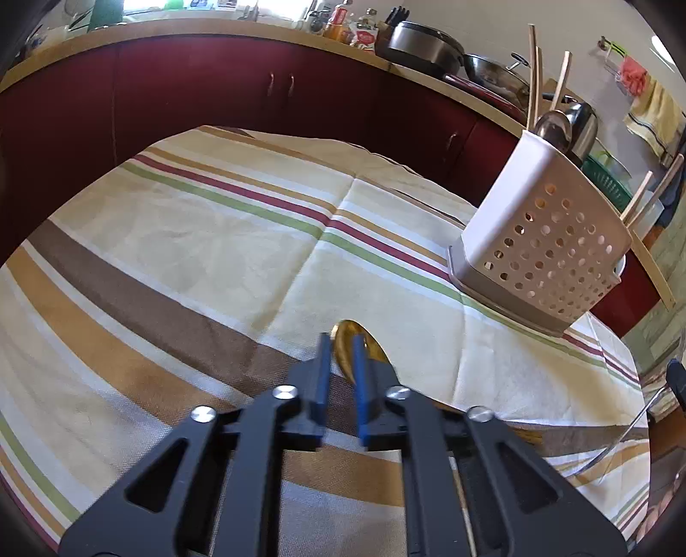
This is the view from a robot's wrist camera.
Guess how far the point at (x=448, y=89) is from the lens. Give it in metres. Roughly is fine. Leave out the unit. 0.57
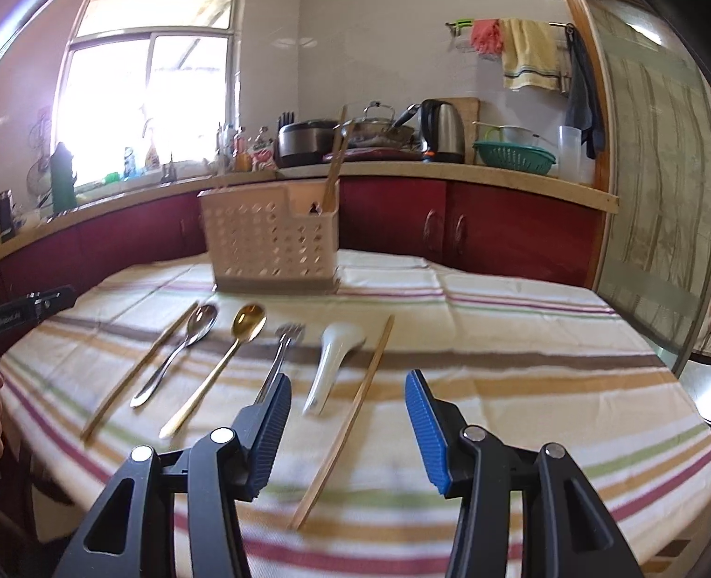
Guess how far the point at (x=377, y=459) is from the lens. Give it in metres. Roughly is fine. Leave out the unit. 0.15
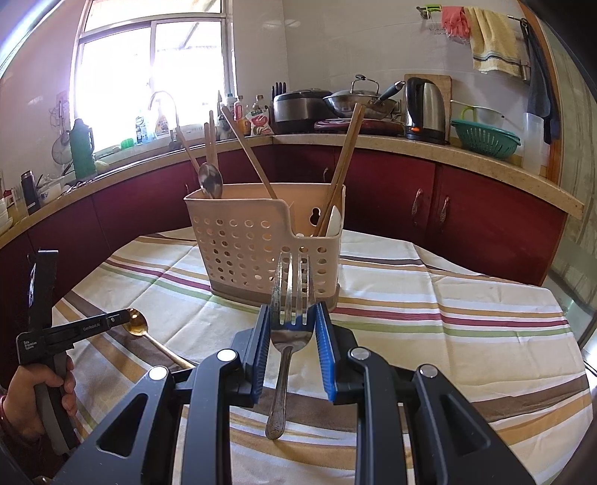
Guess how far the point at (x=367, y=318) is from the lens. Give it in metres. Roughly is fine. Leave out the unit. 0.26
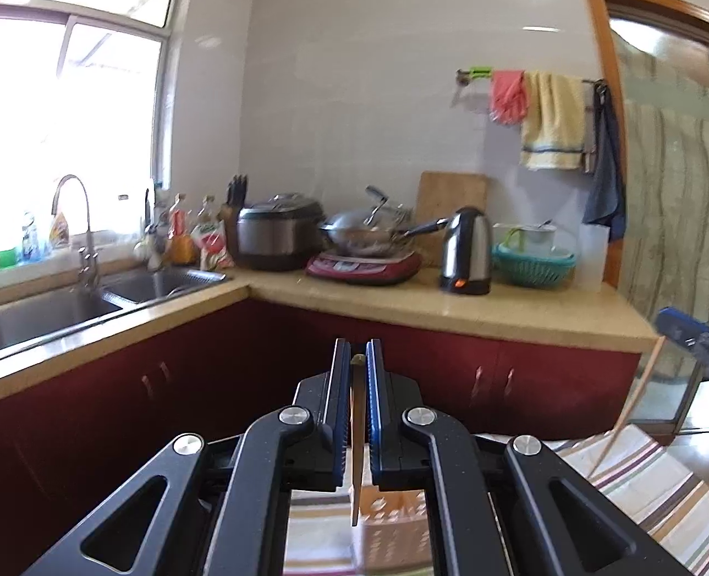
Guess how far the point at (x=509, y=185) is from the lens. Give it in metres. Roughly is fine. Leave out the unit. 1.12
